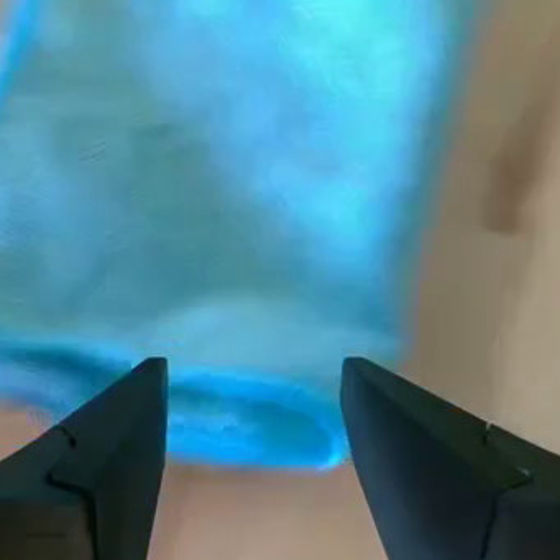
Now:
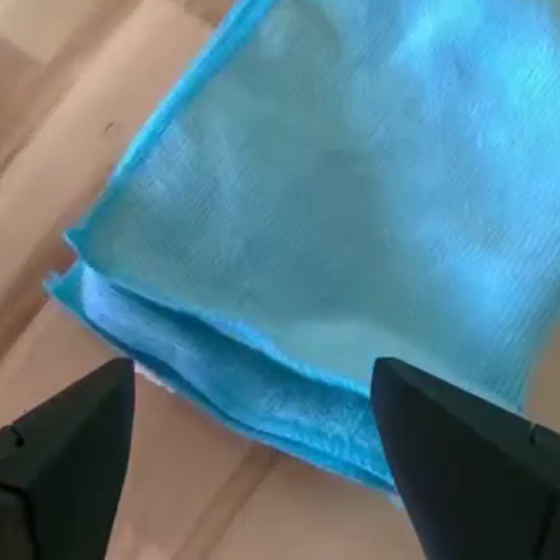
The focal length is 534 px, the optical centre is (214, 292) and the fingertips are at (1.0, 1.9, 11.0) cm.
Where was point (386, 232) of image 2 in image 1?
[223, 196]
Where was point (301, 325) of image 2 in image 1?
[163, 325]
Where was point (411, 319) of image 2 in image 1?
[271, 280]
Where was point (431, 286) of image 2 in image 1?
[283, 238]
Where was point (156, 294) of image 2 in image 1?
[13, 336]
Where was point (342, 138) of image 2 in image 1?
[155, 111]
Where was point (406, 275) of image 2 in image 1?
[255, 236]
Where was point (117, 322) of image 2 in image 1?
out of view
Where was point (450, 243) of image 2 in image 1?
[291, 187]
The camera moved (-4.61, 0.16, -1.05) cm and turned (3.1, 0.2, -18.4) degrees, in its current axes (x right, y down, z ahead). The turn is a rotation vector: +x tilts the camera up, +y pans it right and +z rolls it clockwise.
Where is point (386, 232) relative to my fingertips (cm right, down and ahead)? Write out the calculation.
In image 1: (223, 196)
Lens distortion: small
Without the rotation = (223, 196) rotated by (-3.1, -0.2, 18.4) degrees = (246, 232)
Disparity in x = 246 - 386 = -140 px
Pixels from centre = 246 - 214 = 32 px
Depth = (focal length · move right - pixels from centre · move ahead) / disparity = (534 · (-4.61) - 32 · (-1.05)) / (-140) = (-2461.74 - (-33.6)) / (-140) = -2428.14 / (-140) = 17.3 cm
Right of the camera = (x - centre x) · depth / focal length = (386 - 214) · 17.3 / 534 = 5.6 cm
Down from the camera = (y - centre y) · depth / focal length = (232 - 292) · 17.3 / 534 = -1.9 cm
From the fingertips = (right, down, depth) - fingertips = (5.6, -1.9, 17.3) - (1.0, 1.9, 11.0) = (4.6, -3.8, 6.3) cm
Between the fingers? no
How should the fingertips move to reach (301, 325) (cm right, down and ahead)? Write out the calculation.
In image 1: (163, 325)
Lens distortion: small
Without the rotation = (163, 325) rotated by (-3.1, -0.2, 18.4) degrees = (148, 335)
Disparity in x = 148 - 301 = -153 px
Pixels from centre = 148 - 214 = -66 px
Depth = (focal length · move right - pixels from centre · move ahead) / disparity = (534 · (-4.61) - (-66) · (-1.05)) / (-153) = (-2461.74 - 69.3) / (-153) = -2531.04 / (-153) = 16.5 cm
Right of the camera = (x - centre x) · depth / focal length = (301 - 214) · 16.5 / 534 = 2.7 cm
Down from the camera = (y - centre y) · depth / focal length = (325 - 292) · 16.5 / 534 = 1.0 cm
From the fingertips = (right, down, depth) - fingertips = (2.7, 1.0, 16.5) - (1.0, 1.9, 11.0) = (1.7, -0.9, 5.5) cm
Between the fingers? no
